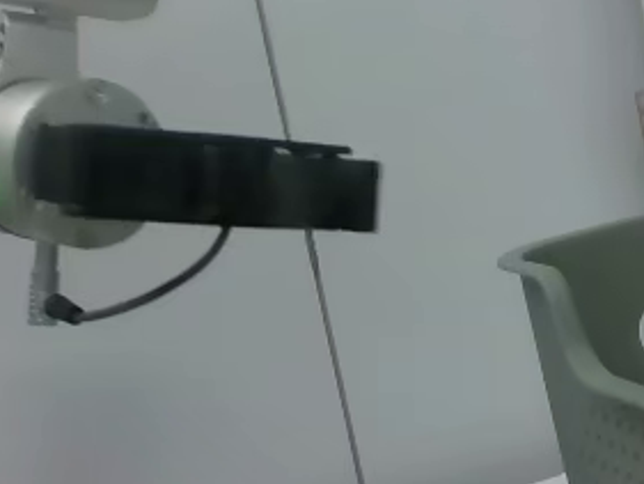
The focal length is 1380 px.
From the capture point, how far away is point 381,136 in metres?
0.892

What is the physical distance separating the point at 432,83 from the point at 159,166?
0.460 meters

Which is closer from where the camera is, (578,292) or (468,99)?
(578,292)

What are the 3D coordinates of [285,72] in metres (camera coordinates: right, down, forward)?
(-0.023, -0.107, 0.869)

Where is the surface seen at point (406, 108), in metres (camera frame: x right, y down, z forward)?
(0.055, -0.086, 0.896)

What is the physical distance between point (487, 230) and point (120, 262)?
0.803 feet

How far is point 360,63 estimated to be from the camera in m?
0.884

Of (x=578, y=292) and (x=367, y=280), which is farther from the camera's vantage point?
(x=367, y=280)

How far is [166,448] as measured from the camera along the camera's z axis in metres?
0.862

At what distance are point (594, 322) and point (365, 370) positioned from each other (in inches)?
12.70

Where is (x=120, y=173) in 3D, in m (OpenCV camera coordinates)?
(-0.067, -0.023, 0.458)

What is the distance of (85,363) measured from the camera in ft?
2.767

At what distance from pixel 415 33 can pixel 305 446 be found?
0.275 meters

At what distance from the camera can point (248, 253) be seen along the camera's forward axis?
34.28 inches

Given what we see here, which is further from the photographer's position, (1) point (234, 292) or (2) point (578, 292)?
(1) point (234, 292)

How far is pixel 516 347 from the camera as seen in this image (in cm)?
93.2

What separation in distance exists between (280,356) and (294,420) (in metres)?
0.043

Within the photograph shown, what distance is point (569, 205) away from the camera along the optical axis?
0.934 meters

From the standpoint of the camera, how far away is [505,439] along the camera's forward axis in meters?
0.933

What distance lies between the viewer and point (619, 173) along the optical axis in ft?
3.092
